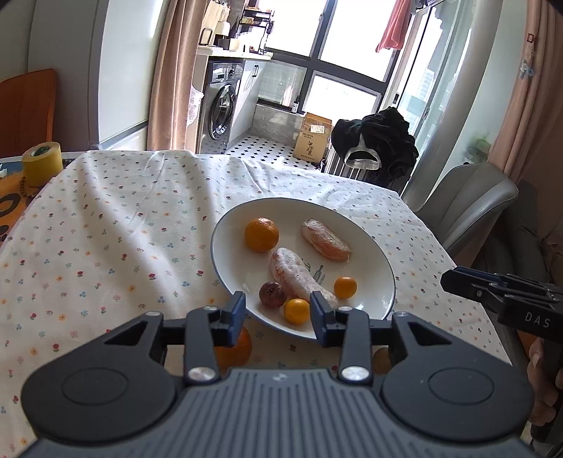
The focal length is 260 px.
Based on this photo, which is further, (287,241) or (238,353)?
(287,241)

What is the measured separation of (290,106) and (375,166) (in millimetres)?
1865

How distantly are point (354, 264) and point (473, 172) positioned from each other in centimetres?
112.3

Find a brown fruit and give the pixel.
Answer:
(382, 359)

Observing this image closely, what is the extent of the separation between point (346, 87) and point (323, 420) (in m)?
2.979

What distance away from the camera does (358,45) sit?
2.067 meters

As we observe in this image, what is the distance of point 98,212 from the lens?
0.279 meters

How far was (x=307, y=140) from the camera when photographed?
7.958ft

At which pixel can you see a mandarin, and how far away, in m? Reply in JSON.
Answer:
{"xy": [261, 234], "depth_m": 0.293}

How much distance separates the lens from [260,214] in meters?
0.328

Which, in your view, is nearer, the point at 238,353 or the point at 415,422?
the point at 415,422

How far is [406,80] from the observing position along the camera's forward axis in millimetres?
1742

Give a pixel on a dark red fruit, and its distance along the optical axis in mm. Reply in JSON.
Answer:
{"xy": [272, 294], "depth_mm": 243}

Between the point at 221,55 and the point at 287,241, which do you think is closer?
the point at 287,241

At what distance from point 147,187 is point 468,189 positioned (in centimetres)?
126.6

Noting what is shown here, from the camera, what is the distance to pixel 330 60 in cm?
224.9

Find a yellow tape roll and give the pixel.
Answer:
(41, 162)

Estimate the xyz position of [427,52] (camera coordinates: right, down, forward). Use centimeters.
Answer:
(122.9, -150.6, 150.1)

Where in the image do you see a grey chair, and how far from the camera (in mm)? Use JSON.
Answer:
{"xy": [468, 208], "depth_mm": 947}

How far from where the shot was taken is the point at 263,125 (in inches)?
108.86

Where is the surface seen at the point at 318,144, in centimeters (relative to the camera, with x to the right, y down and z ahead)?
(38.9, -87.0, 239.7)

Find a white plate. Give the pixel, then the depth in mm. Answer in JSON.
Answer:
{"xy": [366, 254], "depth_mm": 326}

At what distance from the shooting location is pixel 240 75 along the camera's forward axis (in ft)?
5.813
